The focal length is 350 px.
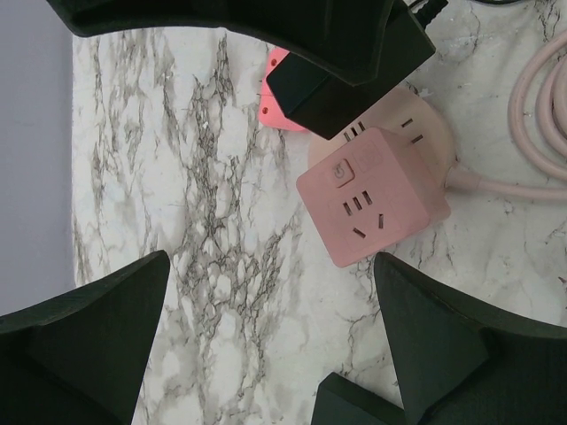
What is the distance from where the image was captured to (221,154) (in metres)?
0.36

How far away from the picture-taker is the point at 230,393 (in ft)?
1.25

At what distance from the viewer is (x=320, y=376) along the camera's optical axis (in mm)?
313

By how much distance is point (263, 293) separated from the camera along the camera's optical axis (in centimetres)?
34.4

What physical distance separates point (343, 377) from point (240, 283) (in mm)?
134

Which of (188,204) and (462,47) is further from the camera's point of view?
(188,204)

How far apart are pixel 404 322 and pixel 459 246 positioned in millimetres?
152

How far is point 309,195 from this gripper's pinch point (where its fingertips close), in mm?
65

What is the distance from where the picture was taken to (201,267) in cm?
39.3

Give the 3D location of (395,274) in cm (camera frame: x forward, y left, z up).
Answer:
(12.1, -3.8, -2.0)

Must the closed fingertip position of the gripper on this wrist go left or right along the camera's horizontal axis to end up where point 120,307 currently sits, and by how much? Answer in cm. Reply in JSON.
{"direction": "left", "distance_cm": 4.4}

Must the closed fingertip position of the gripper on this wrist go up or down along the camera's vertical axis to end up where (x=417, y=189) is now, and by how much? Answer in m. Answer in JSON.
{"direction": "up", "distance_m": 0.033}

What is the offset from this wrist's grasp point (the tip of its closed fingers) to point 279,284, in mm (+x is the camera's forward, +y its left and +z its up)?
(182, 0, -46)

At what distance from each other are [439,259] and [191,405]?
0.35 meters

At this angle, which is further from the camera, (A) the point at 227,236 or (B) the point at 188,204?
(B) the point at 188,204

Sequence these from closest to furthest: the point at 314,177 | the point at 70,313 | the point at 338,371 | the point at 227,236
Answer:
the point at 70,313, the point at 314,177, the point at 338,371, the point at 227,236

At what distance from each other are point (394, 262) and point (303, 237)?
18.5 centimetres

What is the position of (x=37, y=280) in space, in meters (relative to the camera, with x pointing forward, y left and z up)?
(0.547, 0.396, -0.101)

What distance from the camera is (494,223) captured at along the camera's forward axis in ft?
0.74

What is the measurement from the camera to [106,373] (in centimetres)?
9.8

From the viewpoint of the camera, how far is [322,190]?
19.7 cm

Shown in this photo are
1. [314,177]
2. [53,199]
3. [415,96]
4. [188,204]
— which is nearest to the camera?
[314,177]

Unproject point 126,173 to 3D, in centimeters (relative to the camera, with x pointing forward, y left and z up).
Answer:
(46.5, 21.6, 5.8)

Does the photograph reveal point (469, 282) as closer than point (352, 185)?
No

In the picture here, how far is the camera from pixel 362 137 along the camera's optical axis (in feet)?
0.60

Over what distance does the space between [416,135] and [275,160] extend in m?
0.14

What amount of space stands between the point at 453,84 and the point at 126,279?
0.764ft
